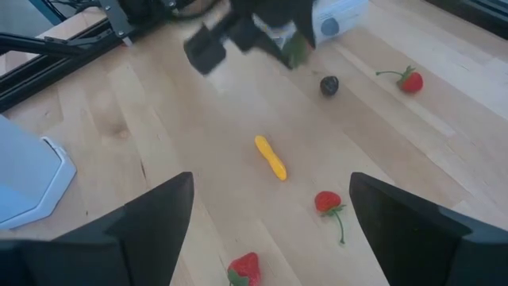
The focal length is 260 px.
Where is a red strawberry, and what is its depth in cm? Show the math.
Pixel: (244, 272)
Endpoints: (228, 269), (259, 269)
Size in pixels = 259 − 228 = 31 px
True size ≈ 3.0 cm
Distance from the camera = focal length × true size ÷ size in pixels = 260 × 3.0 ÷ 31 = 25.2 cm
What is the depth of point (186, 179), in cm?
9.5
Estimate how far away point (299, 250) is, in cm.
26.2
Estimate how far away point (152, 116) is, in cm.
39.2
